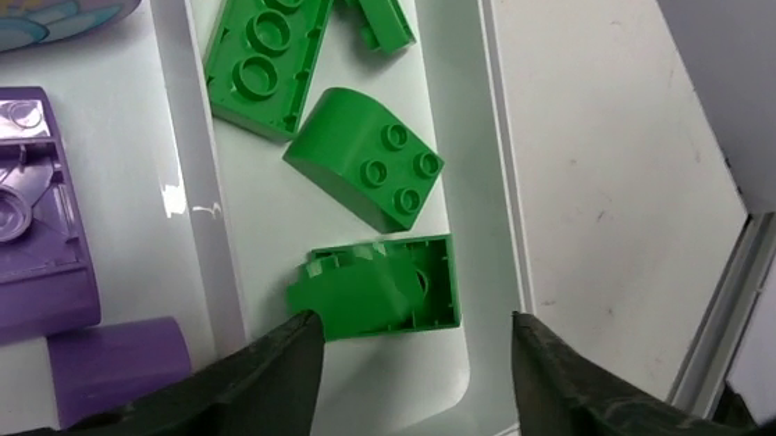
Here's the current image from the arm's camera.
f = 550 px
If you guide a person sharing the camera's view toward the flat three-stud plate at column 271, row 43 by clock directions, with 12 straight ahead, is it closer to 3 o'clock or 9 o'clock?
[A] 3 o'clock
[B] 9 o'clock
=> [B]
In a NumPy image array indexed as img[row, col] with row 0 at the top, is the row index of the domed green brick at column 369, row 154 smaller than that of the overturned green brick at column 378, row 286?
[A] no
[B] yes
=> [B]
